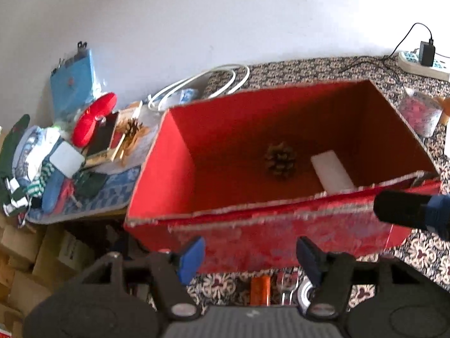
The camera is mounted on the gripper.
If the red cardboard box @ (234, 150) were used as a stand-in for the size of the pine cone @ (280, 160), would that underestimate or overestimate the size of the pine cone @ (280, 160)?
overestimate

If the red cardboard box @ (234, 150) were used as a stand-in for the size of the pine cone @ (280, 160), would that underestimate or overestimate the size of the pine cone @ (280, 160)?
overestimate

